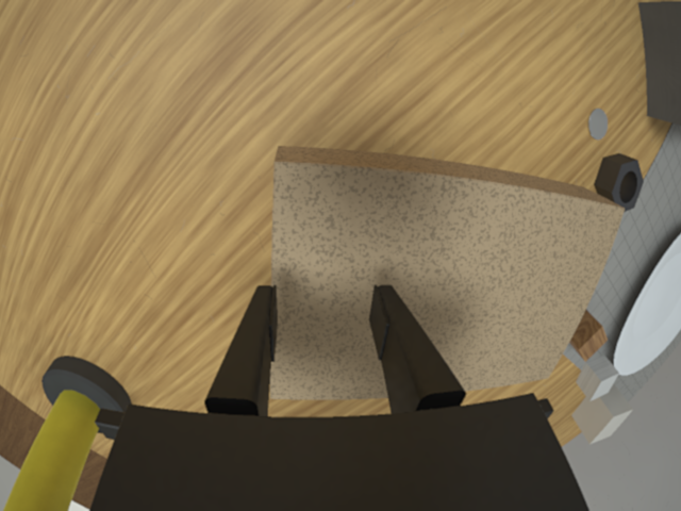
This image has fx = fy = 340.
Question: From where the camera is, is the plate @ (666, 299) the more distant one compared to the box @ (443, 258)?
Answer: yes

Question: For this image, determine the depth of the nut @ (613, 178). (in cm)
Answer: about 18.8 cm

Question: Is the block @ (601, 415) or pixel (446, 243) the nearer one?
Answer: pixel (446, 243)

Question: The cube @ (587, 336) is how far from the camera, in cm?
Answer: about 24.2 cm

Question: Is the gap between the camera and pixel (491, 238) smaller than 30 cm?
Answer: yes

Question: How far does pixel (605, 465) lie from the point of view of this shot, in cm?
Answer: about 51.4 cm

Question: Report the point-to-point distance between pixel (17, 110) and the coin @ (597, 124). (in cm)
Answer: about 38.7 cm

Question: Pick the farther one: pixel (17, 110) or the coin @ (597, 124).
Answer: the coin @ (597, 124)

